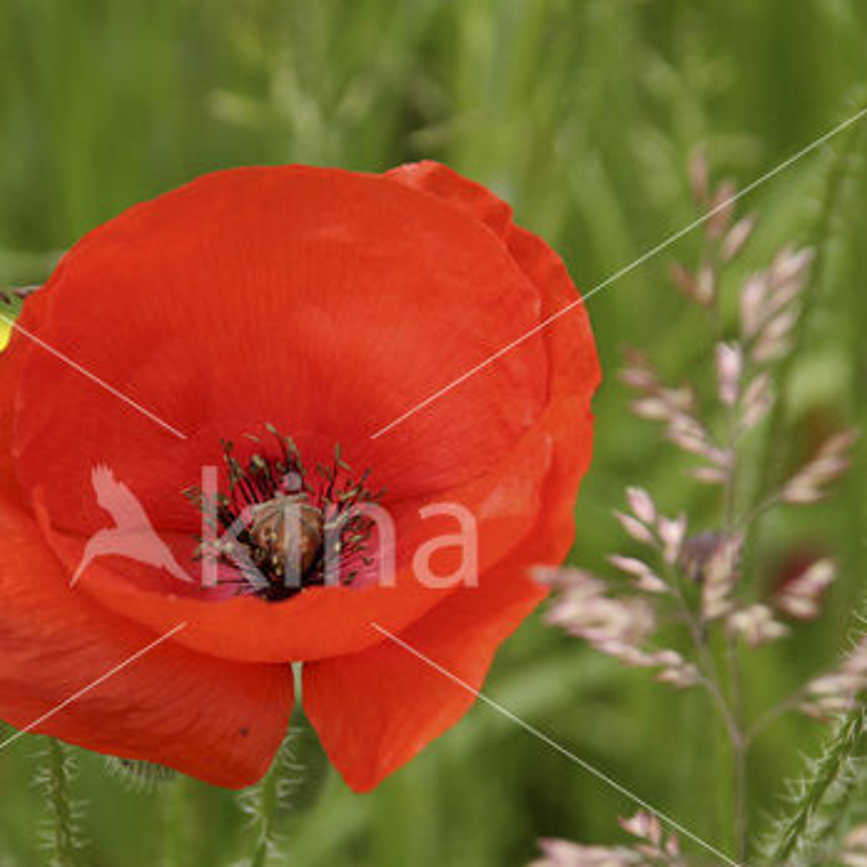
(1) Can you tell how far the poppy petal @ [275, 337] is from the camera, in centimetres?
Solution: 29.9
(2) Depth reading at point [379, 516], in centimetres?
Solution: 29.9
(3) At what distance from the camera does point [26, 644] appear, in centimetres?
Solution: 26.7
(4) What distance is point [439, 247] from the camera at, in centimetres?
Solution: 28.5
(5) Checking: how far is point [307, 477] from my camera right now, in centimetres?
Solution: 31.4
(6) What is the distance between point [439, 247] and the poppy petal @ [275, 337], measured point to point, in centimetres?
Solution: 2.5
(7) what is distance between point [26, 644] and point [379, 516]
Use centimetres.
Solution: 5.2
